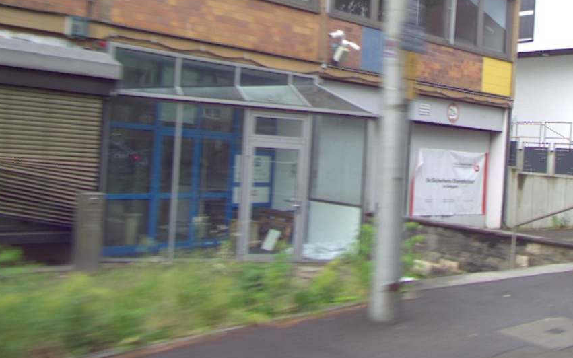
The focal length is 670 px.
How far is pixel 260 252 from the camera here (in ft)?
43.5

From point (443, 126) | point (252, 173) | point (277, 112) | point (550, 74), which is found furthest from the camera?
point (550, 74)

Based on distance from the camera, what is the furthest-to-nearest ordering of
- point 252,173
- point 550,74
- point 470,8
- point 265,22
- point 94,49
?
point 550,74 → point 470,8 → point 252,173 → point 265,22 → point 94,49

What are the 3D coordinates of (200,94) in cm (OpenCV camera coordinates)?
(-171, -163, 1342)

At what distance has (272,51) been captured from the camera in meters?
13.6

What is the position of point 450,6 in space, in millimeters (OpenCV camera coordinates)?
(4281, -4339, 17101)

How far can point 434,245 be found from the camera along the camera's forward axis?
1165cm

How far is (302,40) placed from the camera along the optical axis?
1408 cm

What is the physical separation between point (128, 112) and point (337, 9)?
10.1 metres

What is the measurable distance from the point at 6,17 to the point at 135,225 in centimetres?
421

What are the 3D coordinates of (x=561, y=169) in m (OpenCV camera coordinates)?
(7.53, -0.23, 18.06)

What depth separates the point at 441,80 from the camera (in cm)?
1692

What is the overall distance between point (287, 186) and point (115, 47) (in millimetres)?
5086

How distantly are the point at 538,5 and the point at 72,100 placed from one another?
19.1 meters

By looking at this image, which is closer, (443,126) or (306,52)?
(306,52)

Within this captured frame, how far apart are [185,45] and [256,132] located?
10.3ft

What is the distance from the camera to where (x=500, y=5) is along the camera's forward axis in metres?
19.2

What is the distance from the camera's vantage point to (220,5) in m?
12.8

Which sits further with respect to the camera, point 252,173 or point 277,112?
point 252,173

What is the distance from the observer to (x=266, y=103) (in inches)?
480

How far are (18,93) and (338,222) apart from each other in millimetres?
6530

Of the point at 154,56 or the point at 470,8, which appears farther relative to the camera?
the point at 470,8

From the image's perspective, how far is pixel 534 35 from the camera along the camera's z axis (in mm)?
24385
